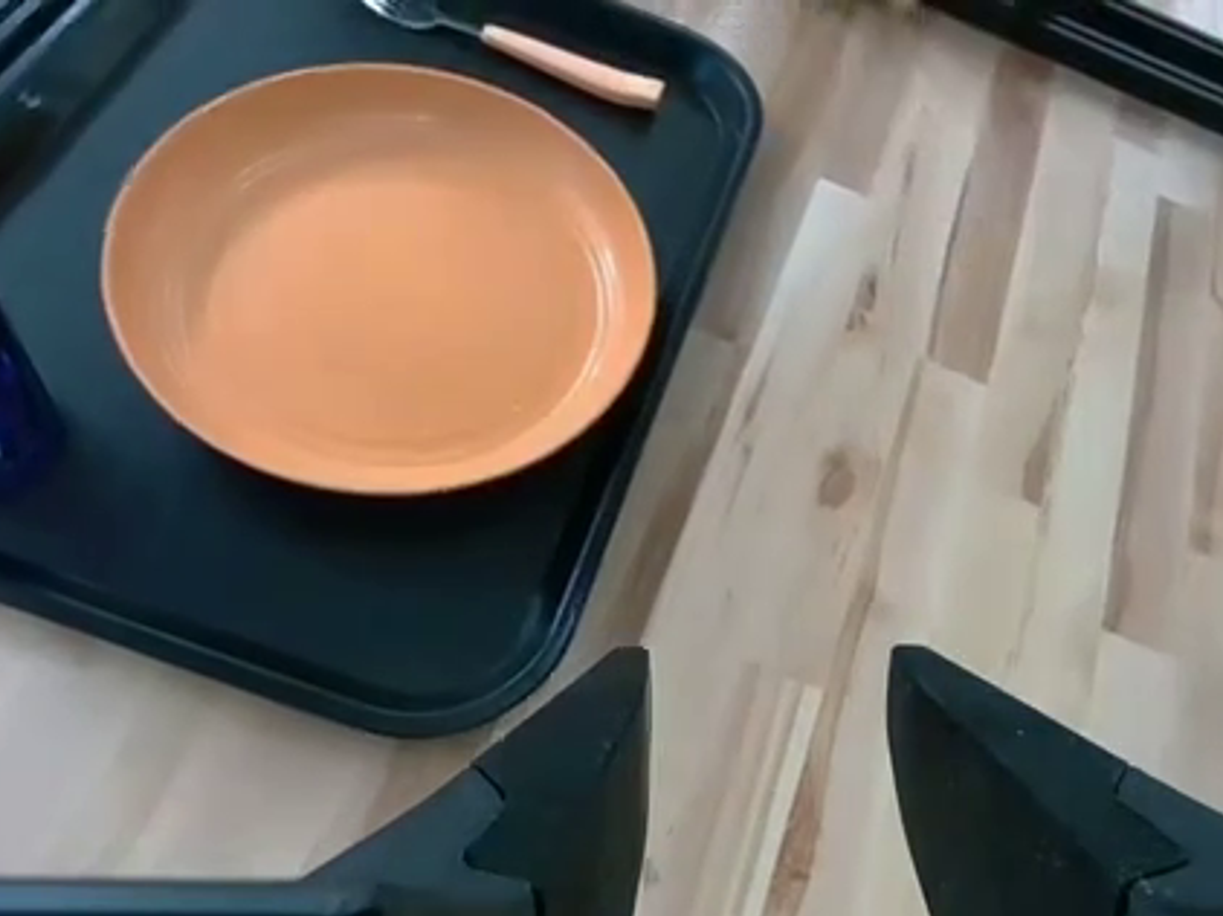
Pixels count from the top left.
Suppose a robot must pull the plate seen at (383,273), not push it, so it ends up further off-centre in the image. Which side of the plate seen at (383,273) should the gripper hold, left or right? Answer: Left.
Pushing it away from the image centre, which direction does the plate seen at (383,273) go: right or left? Answer: Left.
